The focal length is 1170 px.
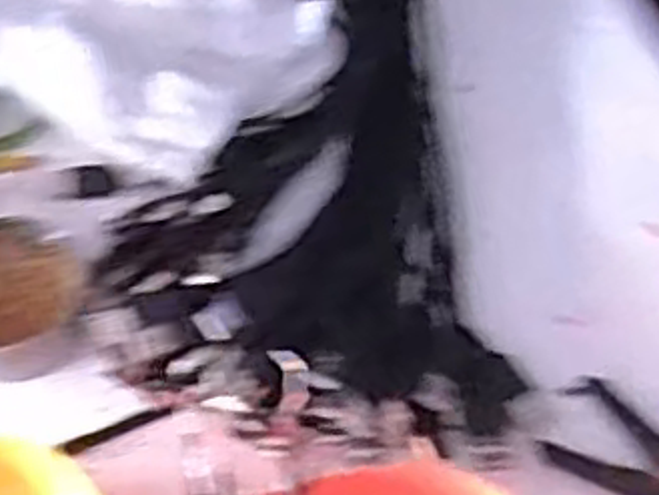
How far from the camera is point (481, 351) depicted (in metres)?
0.48

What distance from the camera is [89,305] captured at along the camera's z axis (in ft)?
1.55

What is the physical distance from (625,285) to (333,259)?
12.4 centimetres

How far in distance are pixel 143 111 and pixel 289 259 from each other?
10.3cm

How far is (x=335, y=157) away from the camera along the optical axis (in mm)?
523

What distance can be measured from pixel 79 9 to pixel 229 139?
103 mm

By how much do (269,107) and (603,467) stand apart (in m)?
0.22

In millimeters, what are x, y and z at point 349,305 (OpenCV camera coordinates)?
(8, 24, 486)

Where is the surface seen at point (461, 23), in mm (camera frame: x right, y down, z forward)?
(66, -113, 591)

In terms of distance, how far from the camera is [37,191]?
520mm

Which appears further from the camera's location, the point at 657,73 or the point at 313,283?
the point at 657,73

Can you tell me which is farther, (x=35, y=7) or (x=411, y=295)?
(x=35, y=7)

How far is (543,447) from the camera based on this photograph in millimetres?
458

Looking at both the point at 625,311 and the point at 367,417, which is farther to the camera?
the point at 625,311

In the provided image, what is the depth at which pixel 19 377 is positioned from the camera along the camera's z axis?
467mm

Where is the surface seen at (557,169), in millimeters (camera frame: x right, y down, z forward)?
(103, -35, 534)

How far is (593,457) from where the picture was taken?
1.493ft

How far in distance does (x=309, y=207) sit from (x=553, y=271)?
108 millimetres

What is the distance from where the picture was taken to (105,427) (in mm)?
460

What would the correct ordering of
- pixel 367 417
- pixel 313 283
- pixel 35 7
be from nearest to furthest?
1. pixel 367 417
2. pixel 313 283
3. pixel 35 7

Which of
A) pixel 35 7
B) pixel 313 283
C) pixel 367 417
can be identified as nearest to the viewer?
pixel 367 417

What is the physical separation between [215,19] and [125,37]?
0.05 m

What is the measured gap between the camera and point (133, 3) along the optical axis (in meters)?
0.56
